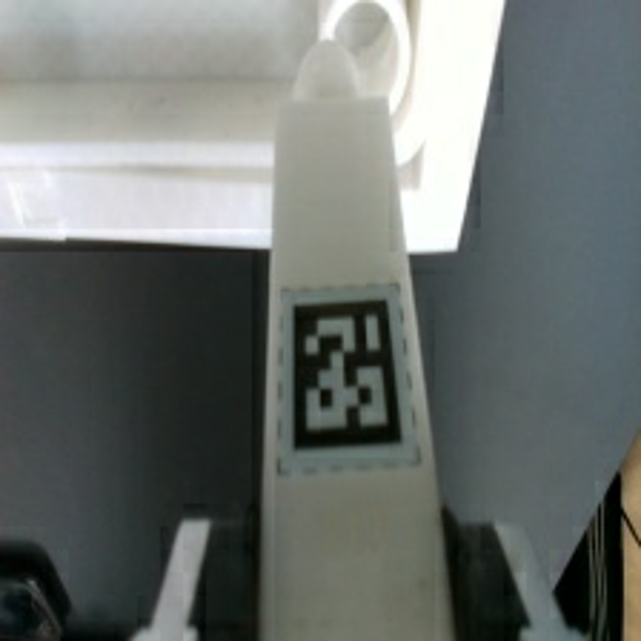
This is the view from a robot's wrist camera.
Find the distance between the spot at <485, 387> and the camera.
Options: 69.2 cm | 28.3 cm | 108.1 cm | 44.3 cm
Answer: 28.3 cm
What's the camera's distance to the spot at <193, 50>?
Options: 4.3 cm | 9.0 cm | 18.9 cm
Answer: 18.9 cm
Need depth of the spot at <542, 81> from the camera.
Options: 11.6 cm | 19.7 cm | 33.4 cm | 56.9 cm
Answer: 19.7 cm
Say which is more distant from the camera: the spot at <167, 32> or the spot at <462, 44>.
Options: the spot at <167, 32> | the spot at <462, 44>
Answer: the spot at <167, 32>
